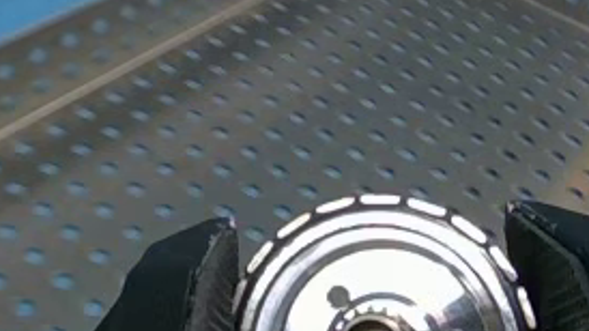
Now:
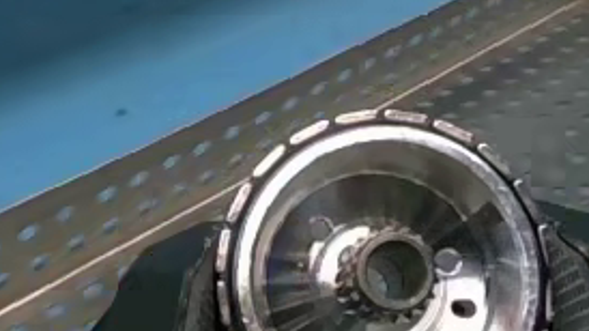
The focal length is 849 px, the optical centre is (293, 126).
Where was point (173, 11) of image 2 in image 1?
out of view
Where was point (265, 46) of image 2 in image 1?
out of view
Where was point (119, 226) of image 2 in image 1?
out of view
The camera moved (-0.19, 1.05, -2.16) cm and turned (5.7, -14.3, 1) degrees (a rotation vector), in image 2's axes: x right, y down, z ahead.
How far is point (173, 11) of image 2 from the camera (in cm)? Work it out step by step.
Same point in image 1: out of view, so can't triangulate
Estimated depth ≈ 49.6 cm
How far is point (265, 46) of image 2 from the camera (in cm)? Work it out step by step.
Same point in image 1: out of view, so can't triangulate
Estimated depth ≈ 46.0 cm
